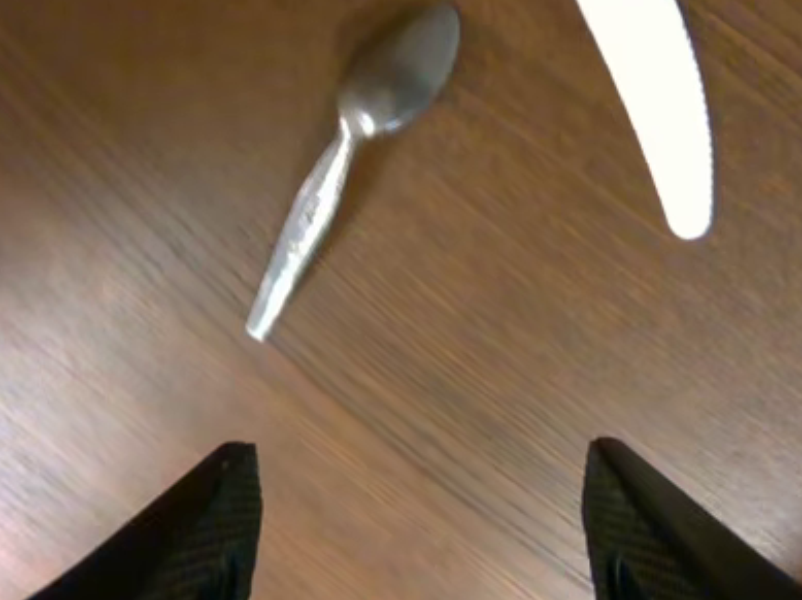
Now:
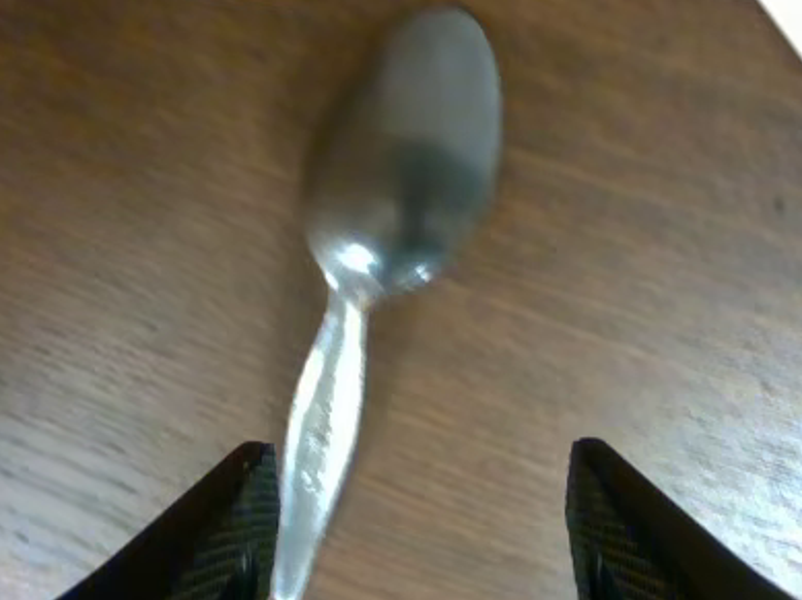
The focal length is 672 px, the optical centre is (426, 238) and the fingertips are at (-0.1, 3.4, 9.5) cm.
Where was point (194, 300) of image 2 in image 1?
[267, 123]
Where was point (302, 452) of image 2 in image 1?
[293, 228]
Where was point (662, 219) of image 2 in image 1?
[529, 151]
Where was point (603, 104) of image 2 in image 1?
[512, 76]
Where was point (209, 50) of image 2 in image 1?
out of view
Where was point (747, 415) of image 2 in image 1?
[551, 289]
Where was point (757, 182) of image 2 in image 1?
[584, 146]
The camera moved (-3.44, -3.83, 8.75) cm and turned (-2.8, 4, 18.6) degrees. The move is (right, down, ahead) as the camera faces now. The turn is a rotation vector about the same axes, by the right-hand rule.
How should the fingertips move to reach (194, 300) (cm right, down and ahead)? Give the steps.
In image 1: (267, 123)
Lens distortion: small
Without the rotation = (267, 123) rotated by (2.8, -4, -18.6) degrees = (181, 153)
Shift in y = 153 - 300 = -147 px
Pixels from centre = 153 - 238 = -85 px
Depth = (focal length · move down - pixels from centre · move ahead) / shift = (672 · (-3.83) - (-85) · 8.75) / (-147) = (-2573.76 - (-743.75)) / (-147) = -1830.01 / (-147) = 12.4 cm
Right of the camera = (x - centre x) · depth / focal length = (194 - 426) · 12.4 / 672 = -4.3 cm
Down from the camera = (y - centre y) · depth / focal length = (300 - 238) · 12.4 / 672 = 1.1 cm
Offset = (right, down, depth) - fingertips = (-4.3, 1.1, 12.4) - (-0.1, 3.4, 9.5) = (-4.2, -2.3, 2.9) cm
Would closing now pinch that exact spot? no
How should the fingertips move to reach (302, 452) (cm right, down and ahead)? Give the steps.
In image 1: (293, 228)
Lens distortion: small
Without the rotation = (293, 228) rotated by (2.8, -4, -18.6) degrees = (243, 247)
Shift in y = 247 - 452 = -205 px
Pixels from centre = 247 - 238 = 9 px
Depth = (focal length · move down - pixels from centre · move ahead) / shift = (672 · (-3.83) - 9 · 8.75) / (-205) = (-2573.76 - 78.75) / (-205) = -2652.51 / (-205) = 12.9 cm
Right of the camera = (x - centre x) · depth / focal length = (302 - 426) · 12.9 / 672 = -2.4 cm
Down from the camera = (y - centre y) · depth / focal length = (452 - 238) · 12.9 / 672 = 4.1 cm
Offset = (right, down, depth) - fingertips = (-2.4, 4.1, 12.9) - (-0.1, 3.4, 9.5) = (-2.3, 0.7, 3.4) cm
Would closing now pinch that exact spot? no
